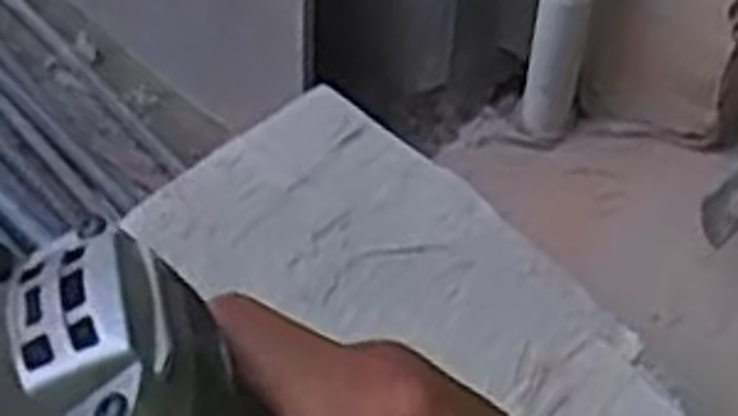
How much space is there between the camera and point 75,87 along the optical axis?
85.7cm

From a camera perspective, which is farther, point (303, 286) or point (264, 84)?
point (264, 84)

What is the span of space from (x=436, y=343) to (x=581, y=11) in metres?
0.175

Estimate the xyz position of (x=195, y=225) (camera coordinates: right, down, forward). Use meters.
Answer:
(-0.082, 0.008, 0.672)

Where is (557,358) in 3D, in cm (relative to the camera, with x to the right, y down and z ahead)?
(8.2, 6.5, 61.9)

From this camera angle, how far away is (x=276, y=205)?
67.5cm

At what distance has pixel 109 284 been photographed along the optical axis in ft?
0.903

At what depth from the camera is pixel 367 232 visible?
65.9cm

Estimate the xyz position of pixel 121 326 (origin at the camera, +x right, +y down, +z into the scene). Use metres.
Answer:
(-0.047, 0.022, 0.268)

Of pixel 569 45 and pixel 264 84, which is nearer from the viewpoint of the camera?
pixel 569 45

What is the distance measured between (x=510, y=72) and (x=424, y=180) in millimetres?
126

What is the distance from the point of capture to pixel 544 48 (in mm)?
700

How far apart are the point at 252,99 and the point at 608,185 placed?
0.208 meters

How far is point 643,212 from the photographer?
734 millimetres

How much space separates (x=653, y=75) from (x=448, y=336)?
18.2 cm

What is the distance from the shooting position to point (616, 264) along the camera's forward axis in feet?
2.385

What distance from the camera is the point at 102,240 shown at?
0.288 m

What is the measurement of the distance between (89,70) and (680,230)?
37.4 cm

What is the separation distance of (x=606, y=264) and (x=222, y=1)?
0.824 feet

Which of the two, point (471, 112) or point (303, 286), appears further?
point (471, 112)

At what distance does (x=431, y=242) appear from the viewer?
0.654 meters
